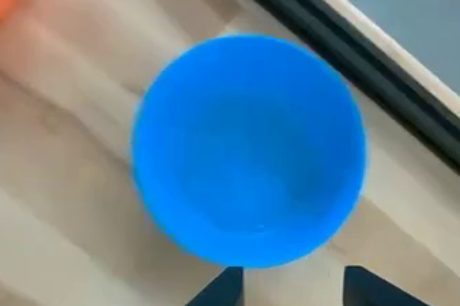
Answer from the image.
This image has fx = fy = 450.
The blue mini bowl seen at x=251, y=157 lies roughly 0.17 metres from the fingertips.
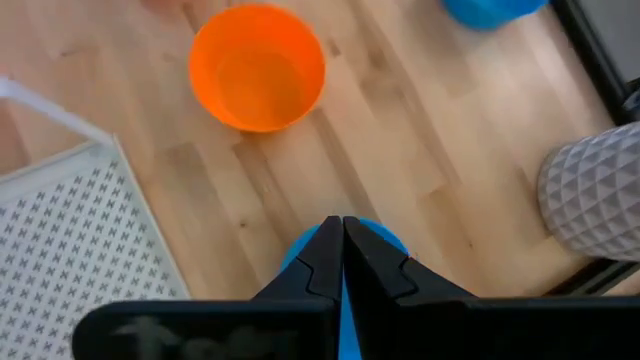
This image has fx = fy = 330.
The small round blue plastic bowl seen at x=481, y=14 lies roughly 0.34 metres from the fingertips.
